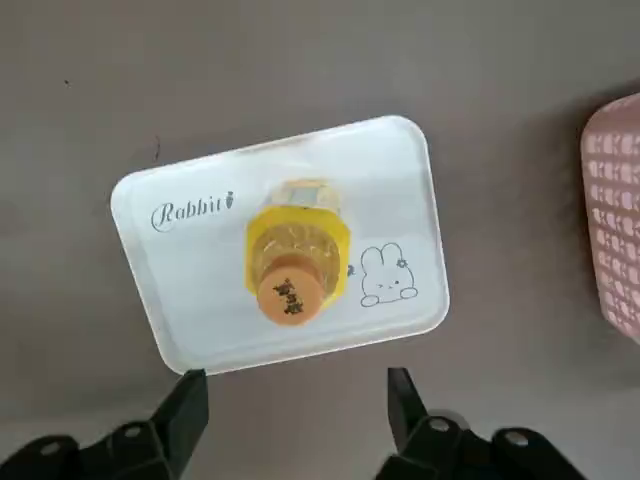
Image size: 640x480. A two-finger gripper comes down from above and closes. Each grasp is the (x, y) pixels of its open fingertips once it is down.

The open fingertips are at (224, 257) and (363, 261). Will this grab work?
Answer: Yes

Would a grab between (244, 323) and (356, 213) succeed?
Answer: Yes

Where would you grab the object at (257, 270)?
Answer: [[289, 196], [301, 334]]

